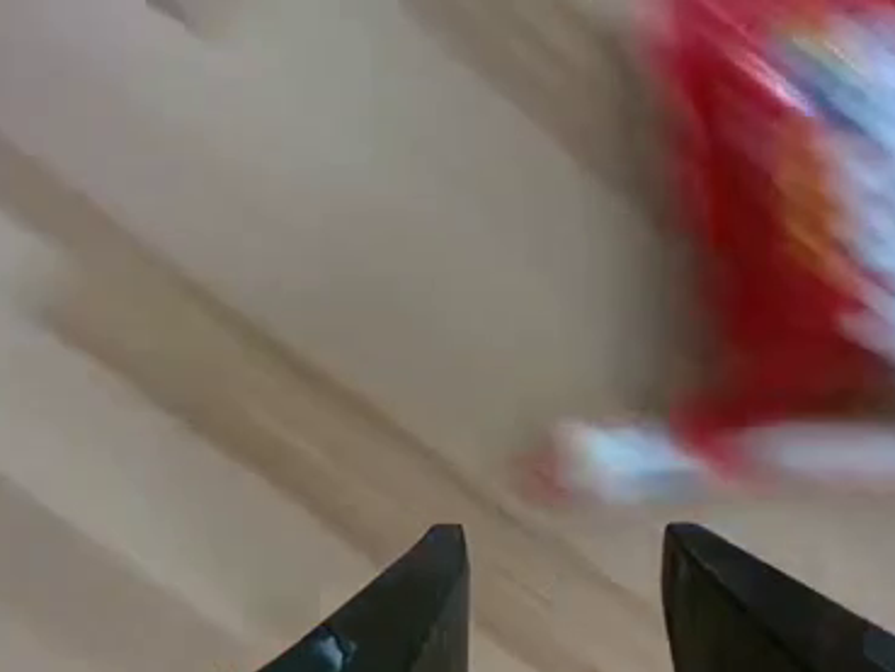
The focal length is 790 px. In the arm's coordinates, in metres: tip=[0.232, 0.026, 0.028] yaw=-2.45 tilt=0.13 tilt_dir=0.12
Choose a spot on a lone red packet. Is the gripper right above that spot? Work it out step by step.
Lone red packet: at (879, 195)
Spot straight below the gripper: (590, 476)
Error right in the picture: about 0.041 m
Error up in the picture: about 0.049 m
Picture right, in the arm's axes = (cos(yaw), sin(yaw)) = (cos(-2.45), sin(-2.45)) = (-0.770, -0.638)
Picture up, in the arm's axes = (-sin(yaw), cos(yaw)) = (0.638, -0.770)
Move = error right * picture right + error up * picture up = 0.041 * (-0.770, -0.638) + 0.049 * (0.638, -0.770) = (0.000, -0.064) m
Target = tip + move = (0.232, 0.026) + (0.000, -0.064) = (0.232, -0.038) m
Length of the move = sqrt(0.000^2 + (-0.064)^2) = 0.064 m
Lined up (within 0.02 m)? 0.064 >= 0.02, so no
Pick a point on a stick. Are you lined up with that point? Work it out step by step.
Stick: at (709, 457)
Spot straight below the gripper: (590, 476)
Error right in the picture: about 0.020 m
Error up in the picture: about 0.005 m
Picture right, in the arm's axes = (cos(yaw), sin(yaw)) = (cos(-2.45), sin(-2.45)) = (-0.770, -0.638)
Picture up, in the arm's axes = (-sin(yaw), cos(yaw)) = (0.638, -0.770)
Move = error right * picture right + error up * picture up = 0.020 * (-0.770, -0.638) + 0.005 * (0.638, -0.770) = (-0.012, -0.017) m
Target = tip + move = (0.232, 0.026) + (-0.012, -0.017) = (0.220, 0.009) m
Length of the move = sqrt((-0.012)^2 + (-0.017)^2) = 0.021 m
Lined up (within 0.02 m)? 0.021 >= 0.02, so no
